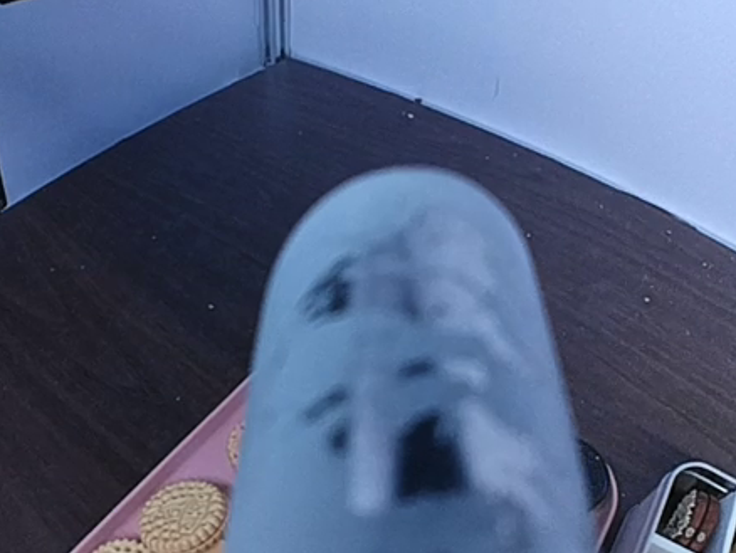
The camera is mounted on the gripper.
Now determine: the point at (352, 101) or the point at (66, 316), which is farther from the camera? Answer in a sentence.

The point at (352, 101) is farther.

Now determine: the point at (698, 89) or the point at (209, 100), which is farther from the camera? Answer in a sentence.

The point at (209, 100) is farther.

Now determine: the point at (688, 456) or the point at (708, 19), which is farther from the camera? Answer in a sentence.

The point at (708, 19) is farther.

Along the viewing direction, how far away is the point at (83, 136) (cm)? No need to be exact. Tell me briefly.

Roughly 54 centimetres.

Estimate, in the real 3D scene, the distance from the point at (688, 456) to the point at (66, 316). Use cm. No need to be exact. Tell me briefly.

roughly 43 centimetres

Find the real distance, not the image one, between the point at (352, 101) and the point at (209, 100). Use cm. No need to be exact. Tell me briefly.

Roughly 16 centimetres in a straight line.

